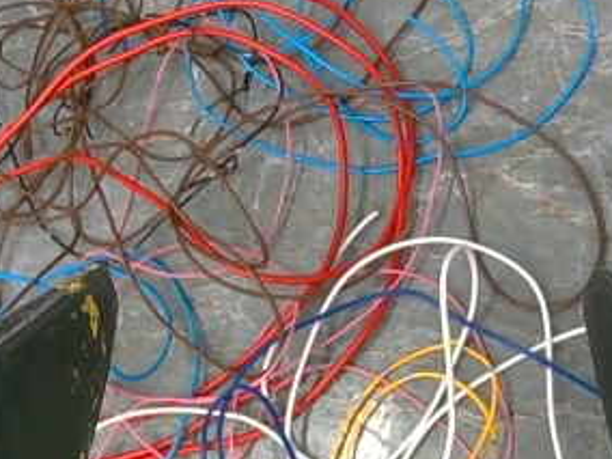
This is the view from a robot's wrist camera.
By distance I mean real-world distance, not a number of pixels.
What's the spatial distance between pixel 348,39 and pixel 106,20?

Close to 127 millimeters.

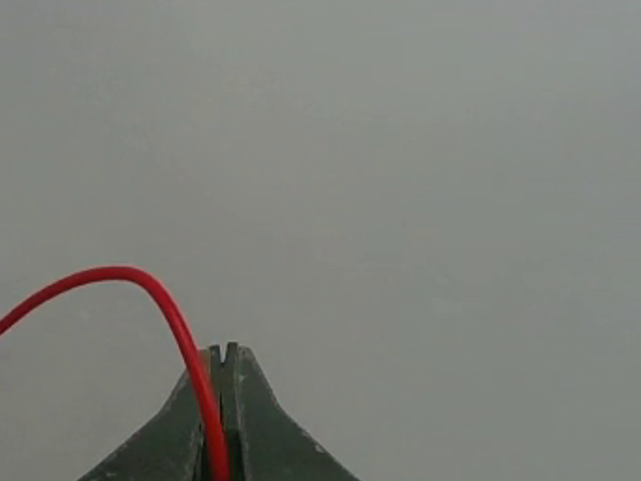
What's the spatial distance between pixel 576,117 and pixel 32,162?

Close to 170 millimeters.

